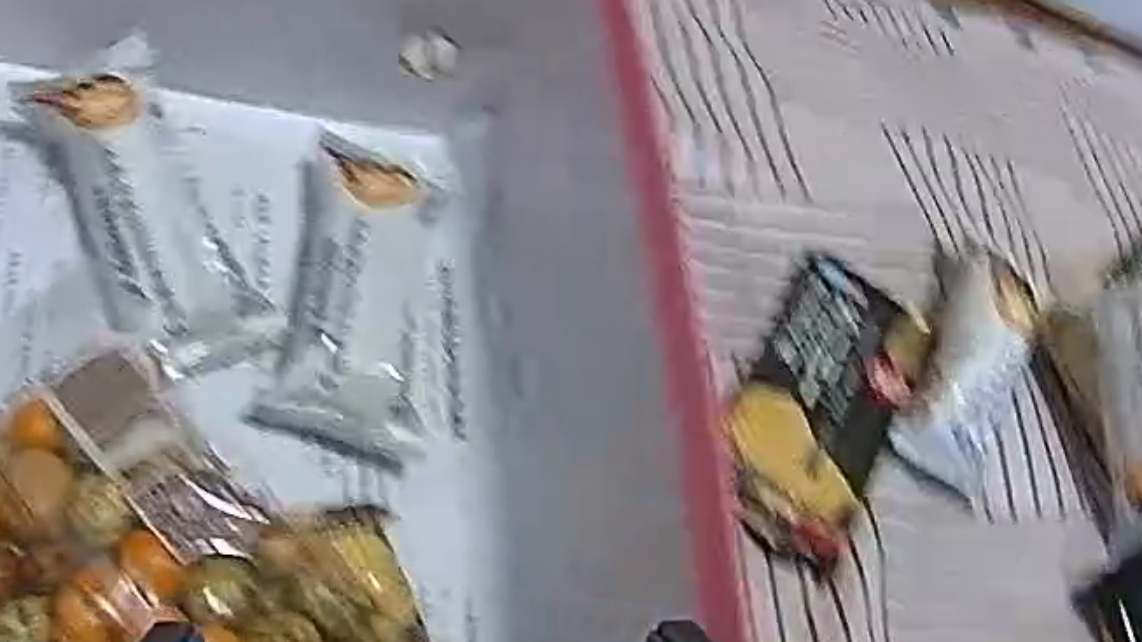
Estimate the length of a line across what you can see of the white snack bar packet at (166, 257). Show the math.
Actual span ≈ 9.3 cm
Edge pixels: (77, 74), (218, 364)
Apparent span = √((218 - 77)² + (364 - 74)²) = 322 px
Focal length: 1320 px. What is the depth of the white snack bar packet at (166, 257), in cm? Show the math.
Depth = focal length · actual span / apparent span = 1320 · 9.3 / 322 = 38.1 cm
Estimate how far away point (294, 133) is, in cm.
42.0
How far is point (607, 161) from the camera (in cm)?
34.2
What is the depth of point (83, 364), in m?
0.326
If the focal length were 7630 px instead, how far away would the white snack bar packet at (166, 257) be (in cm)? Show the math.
Depth = focal length · actual span / apparent span = 7630 · 9.3 / 322 = 220.4 cm
